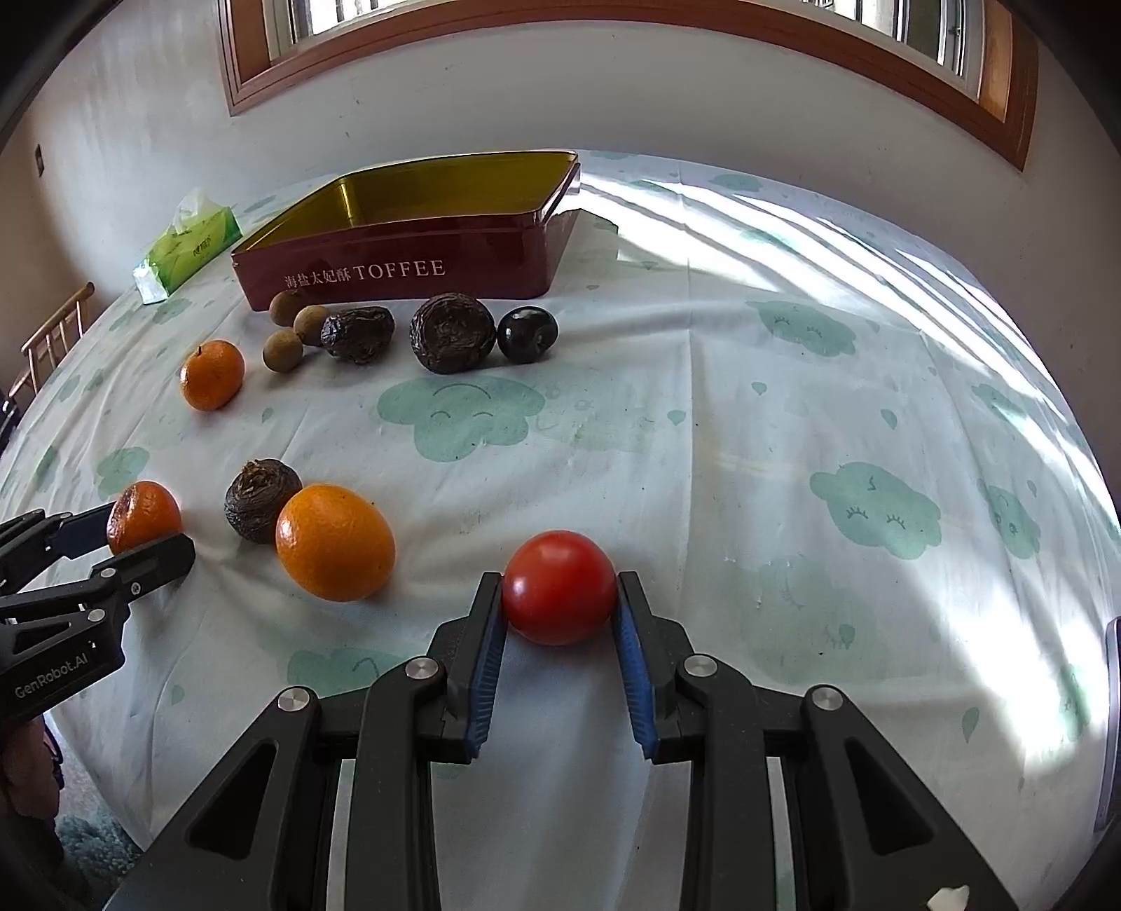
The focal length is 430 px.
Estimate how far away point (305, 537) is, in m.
0.11
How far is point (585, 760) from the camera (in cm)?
9.8
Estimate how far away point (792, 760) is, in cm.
6.0
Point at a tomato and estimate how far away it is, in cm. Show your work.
Pixel: (559, 587)
Opposite edges: (556, 531), (562, 645)
Apparent size = sqrt((562 - 556)**2 + (645 - 531)**2) = 114 px
Real size ~ 3.0 cm
Distance = focal length * real size / apparent size = 430 * 3.0 / 114 = 11.3 cm
